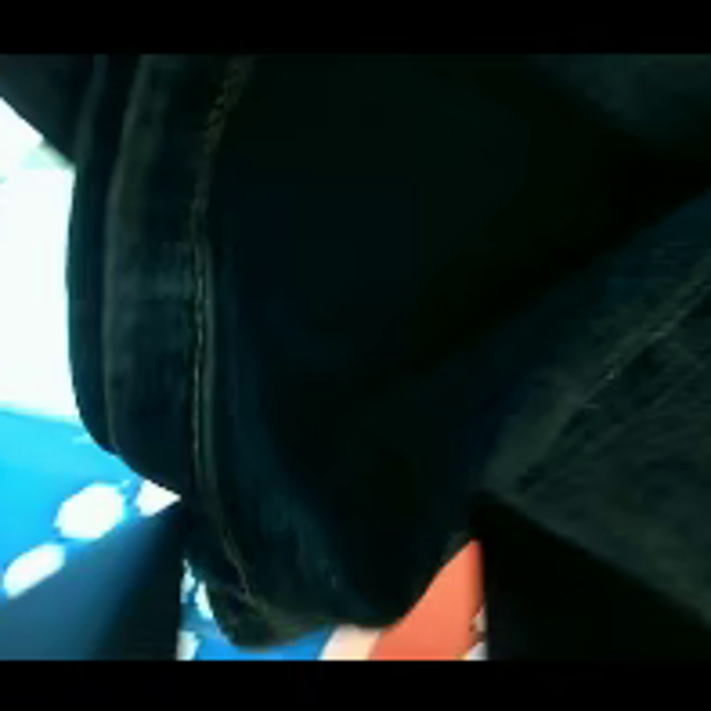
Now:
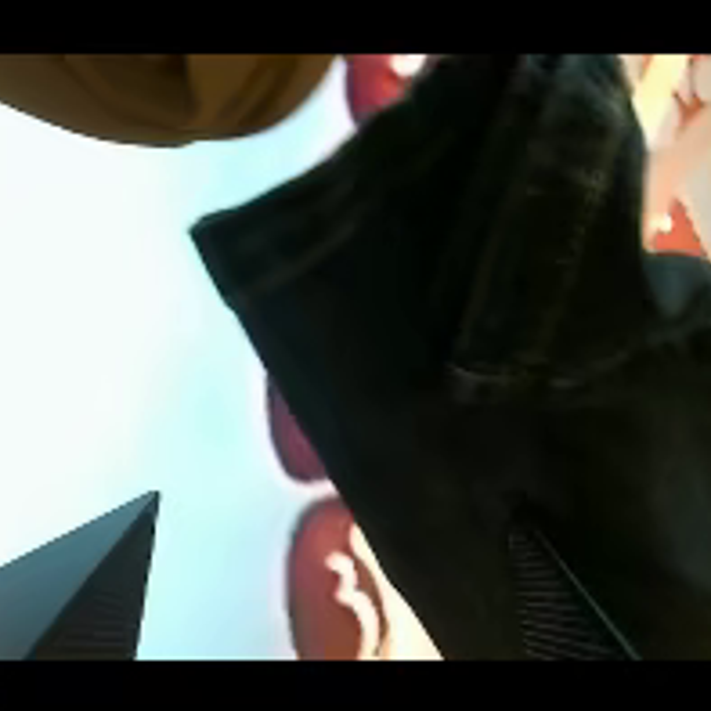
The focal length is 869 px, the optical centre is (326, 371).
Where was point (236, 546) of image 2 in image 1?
out of view
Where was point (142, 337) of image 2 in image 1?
out of view
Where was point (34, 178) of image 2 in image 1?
out of view
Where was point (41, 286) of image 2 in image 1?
out of view
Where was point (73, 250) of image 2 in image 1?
out of view
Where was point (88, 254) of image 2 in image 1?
out of view
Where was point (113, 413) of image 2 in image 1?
out of view
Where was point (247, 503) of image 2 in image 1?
out of view
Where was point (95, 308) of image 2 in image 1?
out of view
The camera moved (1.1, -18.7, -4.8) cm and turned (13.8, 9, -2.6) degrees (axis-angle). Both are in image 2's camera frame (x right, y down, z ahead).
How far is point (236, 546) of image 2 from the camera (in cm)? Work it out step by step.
In image 1: out of view, so can't triangulate
Depth by eye ≈ 20.6 cm
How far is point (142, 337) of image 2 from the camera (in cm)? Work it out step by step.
In image 1: out of view, so can't triangulate
Depth by eye ≈ 18.5 cm
